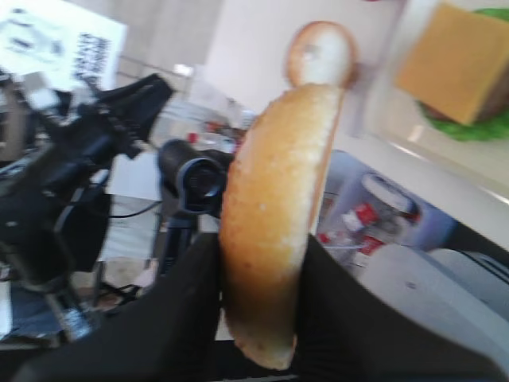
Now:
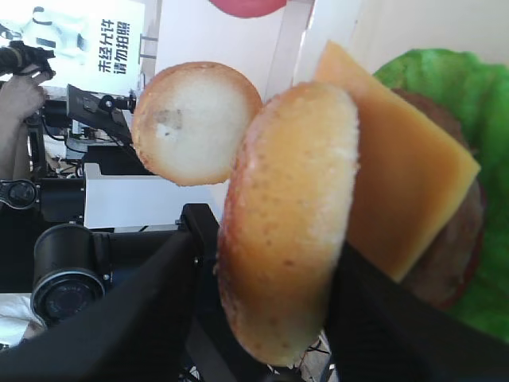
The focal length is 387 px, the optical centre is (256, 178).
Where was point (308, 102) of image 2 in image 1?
moved
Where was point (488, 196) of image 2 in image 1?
out of view
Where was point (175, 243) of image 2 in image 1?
on the gripper
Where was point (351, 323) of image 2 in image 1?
on the gripper
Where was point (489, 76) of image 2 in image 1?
out of view
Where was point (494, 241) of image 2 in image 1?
out of view
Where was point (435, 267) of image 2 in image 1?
out of view
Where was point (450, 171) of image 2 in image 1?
out of view
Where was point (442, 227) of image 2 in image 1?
out of view
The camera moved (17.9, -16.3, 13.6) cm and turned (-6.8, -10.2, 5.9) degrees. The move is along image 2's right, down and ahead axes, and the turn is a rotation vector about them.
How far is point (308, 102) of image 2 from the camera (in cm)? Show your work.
Same point in image 1: it moved, so can't triangulate
Depth: about 10.0 cm
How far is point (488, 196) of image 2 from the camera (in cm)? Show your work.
Same point in image 1: out of view, so can't triangulate
Depth: about 12.3 cm
